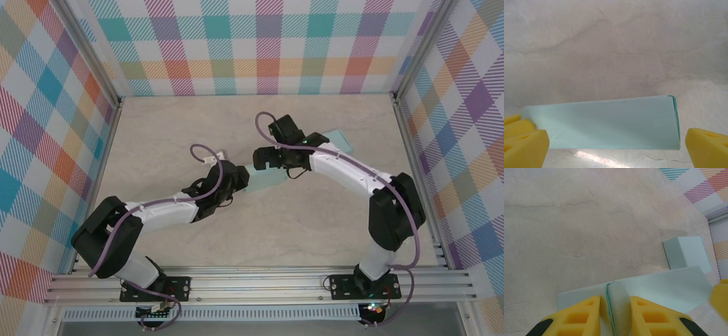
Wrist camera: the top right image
1. Of the spot at (604,150) and the spot at (613,128), which is a longer way from the camera? Answer in JSON.
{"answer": "spot at (604,150)"}
2. How far from the camera would you say the flat panel seen at (602,122) is (m)? Answer in JSON.
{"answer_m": 0.118}
3. Assess if the spot at (604,143) is at a larger distance from the camera than the spot at (629,98). Answer in JSON.
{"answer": false}
4. Is the spot at (516,143) further away from the camera than the spot at (693,43)? Answer in JSON.
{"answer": false}
5. Can you estimate how far the spot at (516,143) is from the flat panel seen at (602,122) (m)? Answer in JSON.
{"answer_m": 0.062}
